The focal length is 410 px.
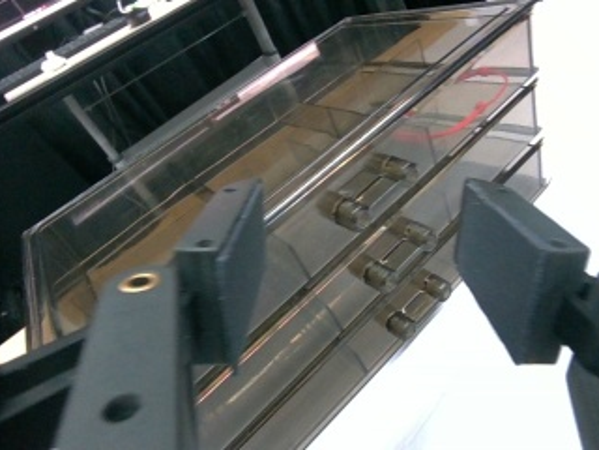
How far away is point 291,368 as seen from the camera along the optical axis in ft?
0.523

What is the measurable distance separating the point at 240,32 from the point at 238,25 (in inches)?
1.11

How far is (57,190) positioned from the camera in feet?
4.769

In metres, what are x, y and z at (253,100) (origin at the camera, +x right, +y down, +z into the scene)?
(-0.027, -0.074, 0.244)

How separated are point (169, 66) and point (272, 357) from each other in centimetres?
166.1

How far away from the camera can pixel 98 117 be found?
1.442 m

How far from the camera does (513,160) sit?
19.7cm

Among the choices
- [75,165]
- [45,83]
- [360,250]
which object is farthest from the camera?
[75,165]

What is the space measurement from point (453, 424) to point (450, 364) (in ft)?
0.087

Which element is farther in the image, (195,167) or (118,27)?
(118,27)

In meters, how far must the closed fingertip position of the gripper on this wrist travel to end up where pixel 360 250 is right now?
0.050

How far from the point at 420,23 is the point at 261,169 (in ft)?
0.396

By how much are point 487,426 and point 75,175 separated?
5.161 feet

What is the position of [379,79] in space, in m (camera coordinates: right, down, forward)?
(0.051, -0.092, 0.255)

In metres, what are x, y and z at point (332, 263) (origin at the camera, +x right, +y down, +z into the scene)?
(0.013, 0.015, 0.154)

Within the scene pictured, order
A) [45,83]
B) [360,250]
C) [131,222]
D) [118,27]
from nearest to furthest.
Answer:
[360,250] < [131,222] < [45,83] < [118,27]

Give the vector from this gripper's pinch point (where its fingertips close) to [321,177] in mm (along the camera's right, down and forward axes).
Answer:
(-12, -18, 28)

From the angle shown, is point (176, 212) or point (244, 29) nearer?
point (176, 212)

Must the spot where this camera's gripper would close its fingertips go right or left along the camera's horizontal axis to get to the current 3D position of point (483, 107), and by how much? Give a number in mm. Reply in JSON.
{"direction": "right", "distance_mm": 63}

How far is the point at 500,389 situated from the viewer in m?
0.162

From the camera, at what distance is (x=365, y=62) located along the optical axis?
0.263 metres

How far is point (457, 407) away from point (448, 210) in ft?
0.278

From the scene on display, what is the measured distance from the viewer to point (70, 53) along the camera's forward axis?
1.124 meters

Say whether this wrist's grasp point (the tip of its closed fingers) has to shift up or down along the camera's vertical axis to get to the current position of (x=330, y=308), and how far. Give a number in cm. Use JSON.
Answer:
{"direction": "down", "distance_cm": 3.1}

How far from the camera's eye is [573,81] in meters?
0.292

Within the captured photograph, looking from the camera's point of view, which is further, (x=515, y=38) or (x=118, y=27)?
(x=118, y=27)

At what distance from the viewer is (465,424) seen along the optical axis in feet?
0.519
